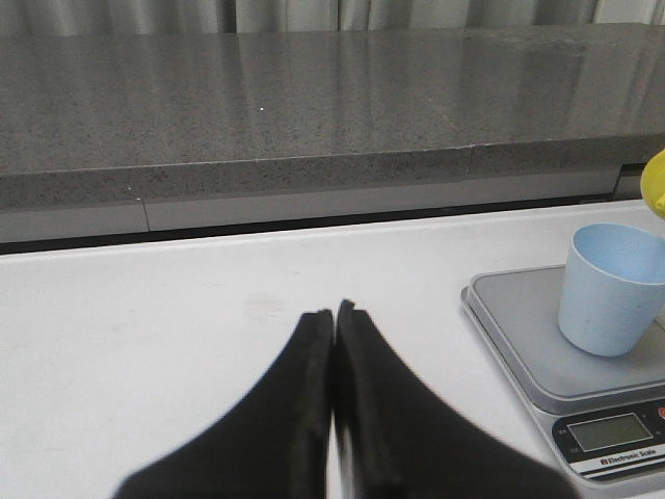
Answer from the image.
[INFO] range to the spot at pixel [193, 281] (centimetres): 52
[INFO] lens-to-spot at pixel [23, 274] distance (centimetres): 53
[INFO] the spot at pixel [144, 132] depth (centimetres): 61
